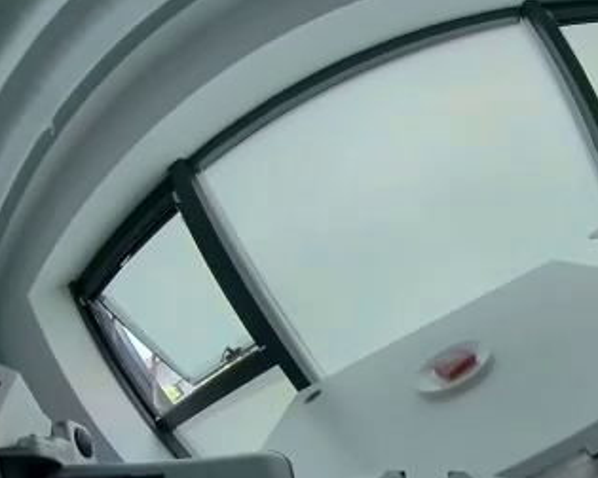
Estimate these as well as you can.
Operator: Distance to the spot at pixel (526,177) exceeds distance to the spot at pixel (488,382) by how much?
Robot: 64.5 cm
Operator: Distance to the spot at pixel (289,109) exceeds distance to the spot at pixel (513,249) by how much?
Robot: 29.5 cm
Operator: Is the spot at pixel (418,196) farther from the camera than the spot at pixel (299,105), or is it the other way around?
Robot: the spot at pixel (299,105)
Operator: How far off is the spot at pixel (591,162) from whoever took this picture?
Robot: 84.2 cm
